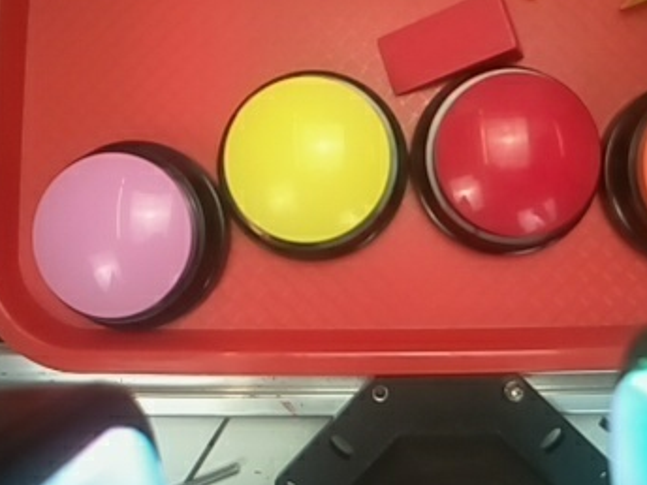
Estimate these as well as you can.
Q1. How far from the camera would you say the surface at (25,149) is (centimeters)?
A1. 31.7

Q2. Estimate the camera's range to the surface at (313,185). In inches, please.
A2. 10.5

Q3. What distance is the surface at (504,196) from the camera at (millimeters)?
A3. 259

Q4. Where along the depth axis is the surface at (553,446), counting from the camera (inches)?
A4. 10.6

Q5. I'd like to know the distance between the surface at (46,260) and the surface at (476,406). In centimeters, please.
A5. 19.8

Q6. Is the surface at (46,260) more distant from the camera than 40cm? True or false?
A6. False.

